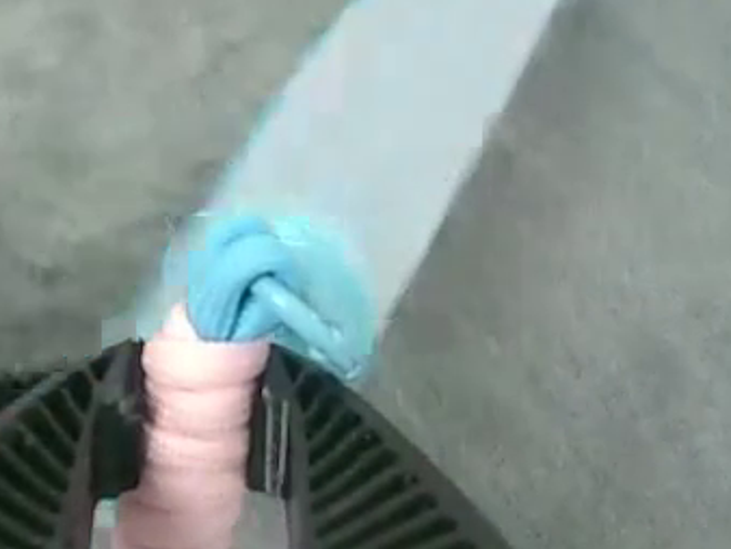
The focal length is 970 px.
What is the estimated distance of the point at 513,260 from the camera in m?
0.360

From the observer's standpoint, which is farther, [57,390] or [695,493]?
[695,493]

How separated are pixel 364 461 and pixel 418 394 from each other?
0.231 m

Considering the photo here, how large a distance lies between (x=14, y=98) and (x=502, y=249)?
0.179m

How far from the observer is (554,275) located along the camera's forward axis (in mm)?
364

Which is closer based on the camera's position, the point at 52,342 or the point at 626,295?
the point at 52,342

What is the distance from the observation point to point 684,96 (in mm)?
401

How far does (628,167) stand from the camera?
15.15 inches

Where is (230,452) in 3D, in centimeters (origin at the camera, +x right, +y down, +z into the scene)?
(-1.7, 2.2, 12.3)

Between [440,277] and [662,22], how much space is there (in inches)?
5.95

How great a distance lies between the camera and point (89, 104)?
31.8 centimetres

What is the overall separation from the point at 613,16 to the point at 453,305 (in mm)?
143

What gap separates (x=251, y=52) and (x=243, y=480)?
24.1 centimetres

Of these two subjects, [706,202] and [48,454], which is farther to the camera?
[706,202]

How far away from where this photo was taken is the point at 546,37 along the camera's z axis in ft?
1.268

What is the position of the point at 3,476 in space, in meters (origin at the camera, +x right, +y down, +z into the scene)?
(-0.037, 0.021, 0.099)

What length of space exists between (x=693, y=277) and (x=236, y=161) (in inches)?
7.01

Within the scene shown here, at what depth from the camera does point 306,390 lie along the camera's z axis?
121 millimetres

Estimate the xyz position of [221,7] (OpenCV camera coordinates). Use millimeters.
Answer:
(-51, -96, 342)

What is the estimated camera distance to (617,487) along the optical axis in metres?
0.353

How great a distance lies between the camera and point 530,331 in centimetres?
35.6

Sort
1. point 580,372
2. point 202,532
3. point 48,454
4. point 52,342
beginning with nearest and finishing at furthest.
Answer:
point 48,454 → point 202,532 → point 52,342 → point 580,372

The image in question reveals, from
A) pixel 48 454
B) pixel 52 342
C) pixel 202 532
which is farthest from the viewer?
pixel 52 342
